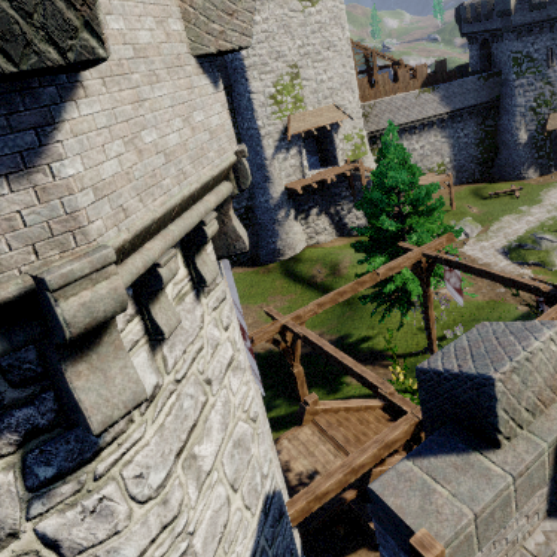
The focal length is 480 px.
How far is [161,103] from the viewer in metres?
4.41

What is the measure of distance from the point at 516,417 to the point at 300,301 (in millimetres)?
27175

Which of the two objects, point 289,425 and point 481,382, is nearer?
point 481,382

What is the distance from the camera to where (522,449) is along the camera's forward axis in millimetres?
5418

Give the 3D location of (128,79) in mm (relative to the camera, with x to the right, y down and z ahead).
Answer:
(-1274, -1715, 3935)

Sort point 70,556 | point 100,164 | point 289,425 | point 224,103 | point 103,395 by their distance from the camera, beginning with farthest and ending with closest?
point 289,425 > point 224,103 > point 70,556 > point 103,395 > point 100,164

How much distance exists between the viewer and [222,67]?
3342 cm

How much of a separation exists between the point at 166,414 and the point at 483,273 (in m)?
12.9

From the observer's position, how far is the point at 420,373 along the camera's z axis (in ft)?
20.3

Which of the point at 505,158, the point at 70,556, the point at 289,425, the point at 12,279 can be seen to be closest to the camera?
the point at 12,279

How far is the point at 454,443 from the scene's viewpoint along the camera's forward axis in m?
5.71

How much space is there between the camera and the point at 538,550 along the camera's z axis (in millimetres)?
5572

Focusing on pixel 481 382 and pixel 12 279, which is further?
pixel 481 382

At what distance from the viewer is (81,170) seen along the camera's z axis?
338 centimetres

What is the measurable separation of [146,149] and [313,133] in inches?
1286

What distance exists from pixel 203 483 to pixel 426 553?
252 centimetres

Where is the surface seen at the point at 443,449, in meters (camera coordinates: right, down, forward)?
(1.89, 1.89, 5.68)

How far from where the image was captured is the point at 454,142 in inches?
1728

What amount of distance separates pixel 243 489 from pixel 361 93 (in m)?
39.0

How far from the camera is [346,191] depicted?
39.0 metres

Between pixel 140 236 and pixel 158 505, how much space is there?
8.95 ft

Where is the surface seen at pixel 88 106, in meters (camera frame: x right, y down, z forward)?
(-1.40, -1.29, 3.46)

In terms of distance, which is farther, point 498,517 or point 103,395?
point 498,517
